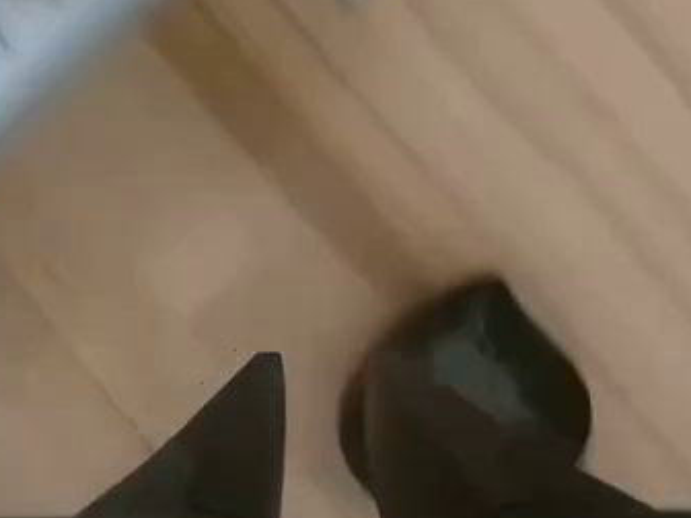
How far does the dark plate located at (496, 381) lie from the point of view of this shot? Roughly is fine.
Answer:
25 cm
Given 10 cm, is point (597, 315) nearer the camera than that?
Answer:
No
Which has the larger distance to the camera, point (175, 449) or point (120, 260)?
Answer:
Point (120, 260)
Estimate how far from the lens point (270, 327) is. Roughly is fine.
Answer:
28 cm
